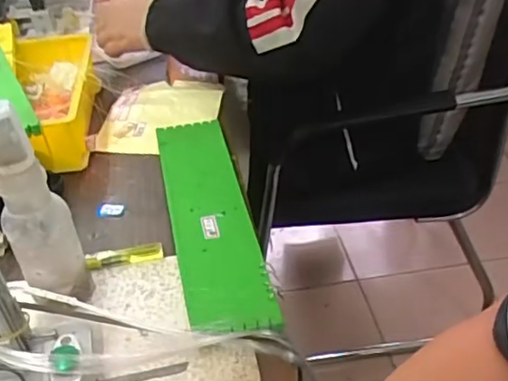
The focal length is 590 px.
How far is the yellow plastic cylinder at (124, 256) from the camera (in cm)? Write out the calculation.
Edges: (85, 262), (163, 250)
Physical size ~ 7.9 cm
Size in pixels = sqrt((163 - 85)**2 + (262 - 250)**2) = 79 px
Distance = focal length * physical size / size in pixels = 590 * 7.9 / 79 = 59.0 cm
